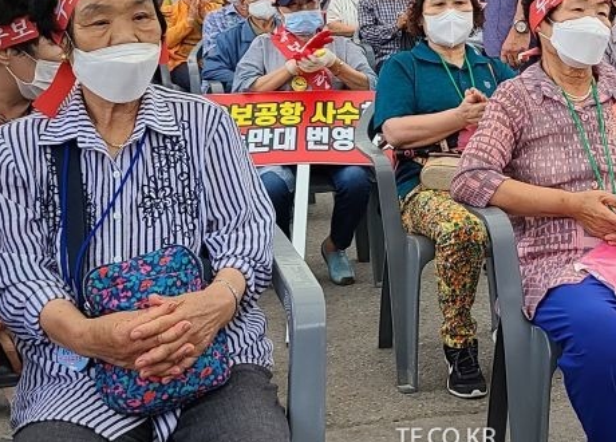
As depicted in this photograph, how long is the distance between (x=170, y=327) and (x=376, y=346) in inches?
90.8

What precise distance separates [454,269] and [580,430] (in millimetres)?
710

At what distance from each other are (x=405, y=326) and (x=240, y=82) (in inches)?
74.8

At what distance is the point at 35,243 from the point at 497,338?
1.48m

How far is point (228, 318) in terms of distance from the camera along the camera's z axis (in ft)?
7.45

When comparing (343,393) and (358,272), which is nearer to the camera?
(343,393)

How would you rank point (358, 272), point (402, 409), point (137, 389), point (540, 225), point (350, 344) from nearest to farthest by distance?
point (137, 389)
point (540, 225)
point (402, 409)
point (350, 344)
point (358, 272)

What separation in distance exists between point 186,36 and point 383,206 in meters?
4.45

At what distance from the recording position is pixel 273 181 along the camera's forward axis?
485cm

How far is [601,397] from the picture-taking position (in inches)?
104

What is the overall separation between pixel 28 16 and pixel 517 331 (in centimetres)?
157

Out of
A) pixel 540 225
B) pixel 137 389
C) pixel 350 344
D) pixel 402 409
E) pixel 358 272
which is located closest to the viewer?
pixel 137 389

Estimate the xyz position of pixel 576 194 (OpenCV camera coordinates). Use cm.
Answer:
(78, -8, 296)

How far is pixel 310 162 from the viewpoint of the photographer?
4.70m

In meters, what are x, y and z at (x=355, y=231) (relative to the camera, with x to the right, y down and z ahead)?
(0.26, 0.06, 5.64)

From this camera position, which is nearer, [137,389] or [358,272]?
[137,389]

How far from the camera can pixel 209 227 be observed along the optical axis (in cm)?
244

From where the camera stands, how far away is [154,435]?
7.28 feet

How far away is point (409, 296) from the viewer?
3789 mm

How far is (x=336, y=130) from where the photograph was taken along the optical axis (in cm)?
479

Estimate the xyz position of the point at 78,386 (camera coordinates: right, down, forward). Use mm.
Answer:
(-500, 360, 2261)

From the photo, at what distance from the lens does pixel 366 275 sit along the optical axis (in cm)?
540

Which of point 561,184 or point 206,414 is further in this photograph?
point 561,184
